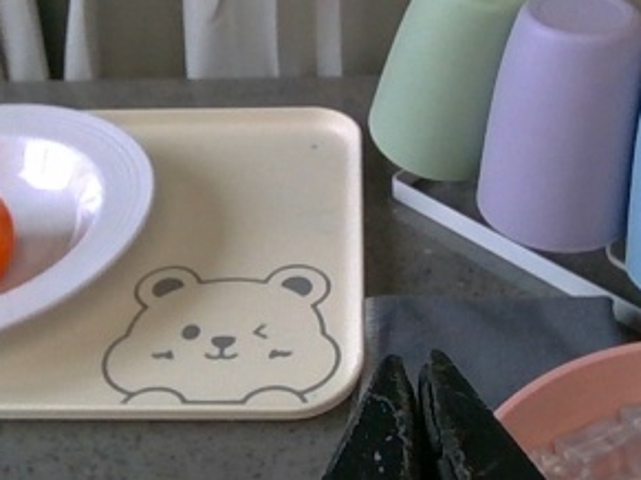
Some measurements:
Between the spot at [631, 247] and the spot at [329, 311], which is nearer the lens?
The spot at [631, 247] sits closer.
what is distance of the spot at [402, 216] to the camera
Depth: 20.6in.
the depth at the spot at [327, 307]?
Its depth is about 18.0in.
I'd like the distance from the camera to the spot at [494, 106].
The spot at [494, 106] sits about 15.8in away.
What's the depth to the spot at [520, 108]?
Close to 15.0in.
Measure the spot at [402, 216] to the spot at [494, 106], straight line.
They're about 5.3in apart.
